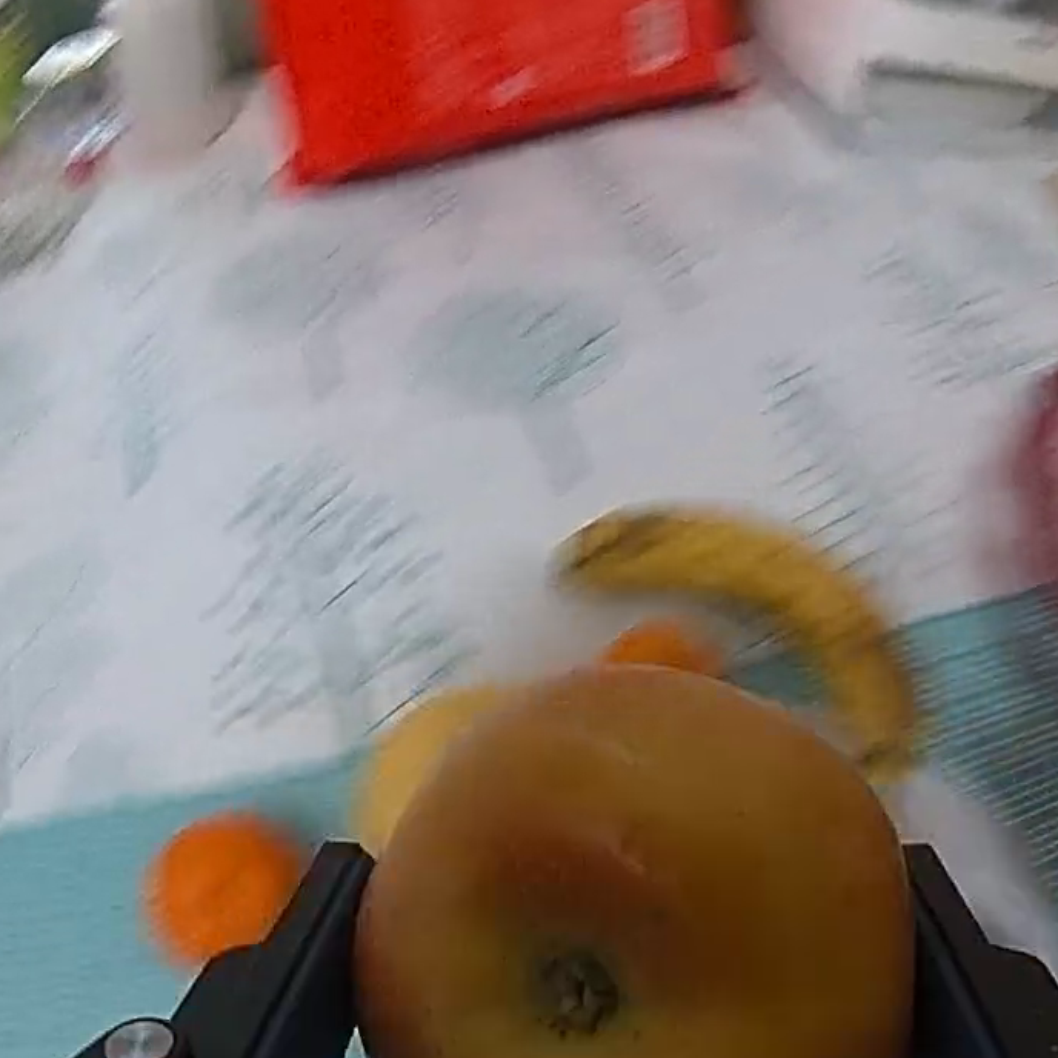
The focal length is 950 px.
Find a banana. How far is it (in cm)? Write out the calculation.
Location: (741, 560)
Edges: (614, 514), (915, 706)
Span in the image = sqrt((915 - 614)^2 + (706 - 514)^2) = 357 px
True span ≈ 11.7 cm
Depth = focal length * true span / span in the image = 950 * 11.7 / 357 = 31.1 cm
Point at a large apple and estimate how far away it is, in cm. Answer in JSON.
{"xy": [631, 949], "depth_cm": 8.2}
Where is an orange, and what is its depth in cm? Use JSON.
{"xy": [220, 886], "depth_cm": 22.3}
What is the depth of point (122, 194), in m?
0.45
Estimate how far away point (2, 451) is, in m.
0.34
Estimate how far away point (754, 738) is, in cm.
9.2
